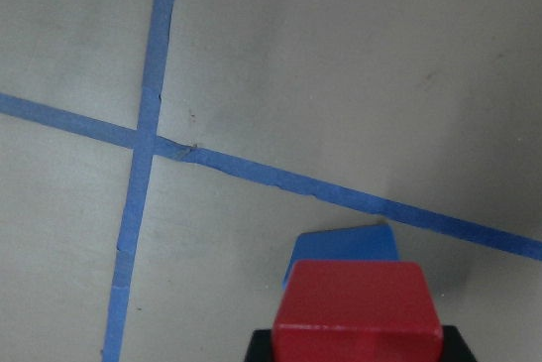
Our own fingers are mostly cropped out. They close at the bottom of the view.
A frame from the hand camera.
Measured from the camera, the red block is 13.9 cm away.
In the wrist view, the vertical jog that puts the tool tip in line with the red block is 1.6 cm up.
